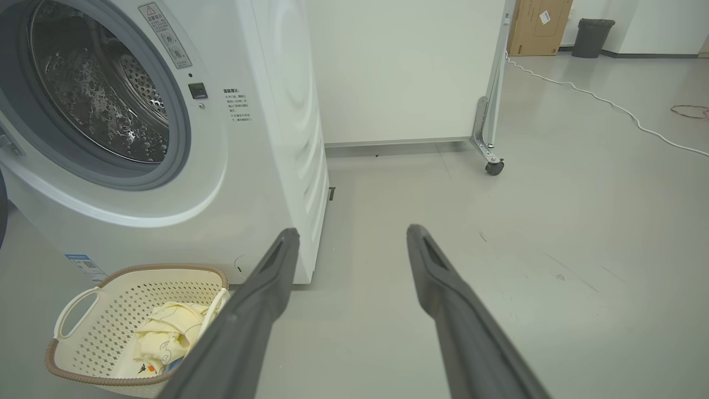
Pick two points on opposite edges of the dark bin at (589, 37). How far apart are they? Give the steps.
Physical size ≈ 23.9 cm
Edge pixels: (577, 34), (605, 41)
Size in pixels = √((605 - 577)² + (41 - 34)²) = 29 px
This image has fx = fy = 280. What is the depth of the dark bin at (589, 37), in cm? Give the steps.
Depth = focal length · physical size / size in pixels = 280 · 23.9 / 29 = 230.8 cm
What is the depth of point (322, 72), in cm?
93.5
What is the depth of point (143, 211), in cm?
53.2
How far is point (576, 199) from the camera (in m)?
0.826
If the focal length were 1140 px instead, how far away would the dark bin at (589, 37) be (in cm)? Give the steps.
Depth = focal length · physical size / size in pixels = 1140 · 23.9 / 29 = 939.5 cm
